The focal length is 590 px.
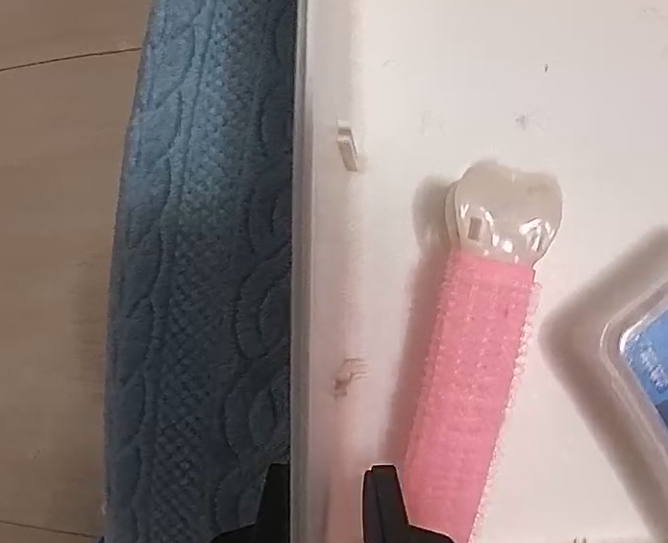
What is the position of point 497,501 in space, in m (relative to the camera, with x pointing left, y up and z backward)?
(-0.057, -0.078, -0.188)

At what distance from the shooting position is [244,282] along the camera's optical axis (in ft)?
0.644

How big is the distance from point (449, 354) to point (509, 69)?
0.105 metres

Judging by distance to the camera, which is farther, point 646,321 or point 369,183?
point 369,183

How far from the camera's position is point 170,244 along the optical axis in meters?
0.199

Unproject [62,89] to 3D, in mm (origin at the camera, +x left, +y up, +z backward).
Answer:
(491, 342, -969)

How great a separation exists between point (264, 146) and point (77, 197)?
2.845 ft

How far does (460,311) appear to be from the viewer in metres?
0.164

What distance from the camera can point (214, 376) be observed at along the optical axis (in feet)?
0.642

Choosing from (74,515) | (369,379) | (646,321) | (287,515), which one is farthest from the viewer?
(74,515)

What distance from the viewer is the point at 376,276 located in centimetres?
19.4

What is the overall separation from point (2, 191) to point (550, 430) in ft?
3.449

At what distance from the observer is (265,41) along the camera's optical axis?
20.1cm

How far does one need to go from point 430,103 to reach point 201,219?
8.8cm

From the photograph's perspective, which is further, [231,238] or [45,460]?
[45,460]

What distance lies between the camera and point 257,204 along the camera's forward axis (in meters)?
0.197

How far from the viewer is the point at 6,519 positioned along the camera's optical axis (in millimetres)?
925

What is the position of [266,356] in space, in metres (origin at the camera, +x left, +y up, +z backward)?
(0.022, -0.028, -0.195)

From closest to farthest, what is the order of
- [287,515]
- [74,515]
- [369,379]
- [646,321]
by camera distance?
[287,515] → [646,321] → [369,379] → [74,515]

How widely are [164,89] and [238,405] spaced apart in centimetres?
11.5

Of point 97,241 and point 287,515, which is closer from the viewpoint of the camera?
point 287,515

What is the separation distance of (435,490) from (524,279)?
0.220 feet

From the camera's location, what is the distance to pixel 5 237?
0.955m
